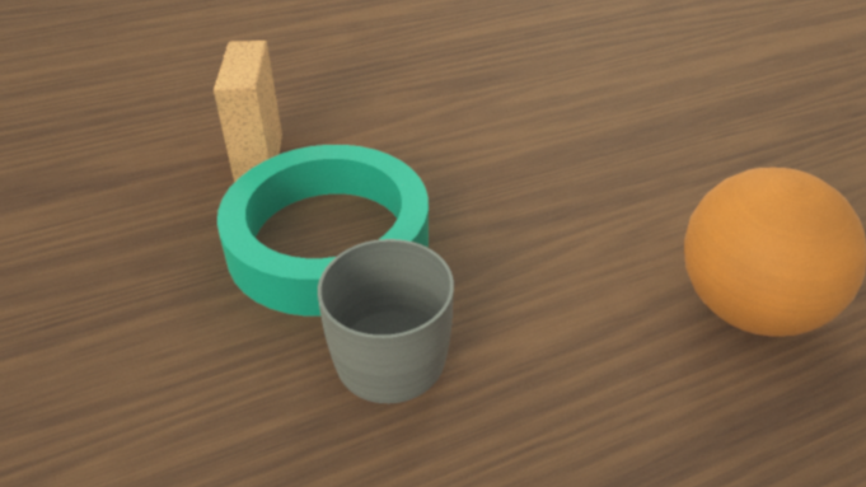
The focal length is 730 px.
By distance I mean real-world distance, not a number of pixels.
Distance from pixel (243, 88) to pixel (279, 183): 5 cm
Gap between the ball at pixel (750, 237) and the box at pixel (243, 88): 22 cm
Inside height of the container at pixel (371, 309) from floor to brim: 4 cm
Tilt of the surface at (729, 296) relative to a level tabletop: 87 degrees
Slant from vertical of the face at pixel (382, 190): 0 degrees
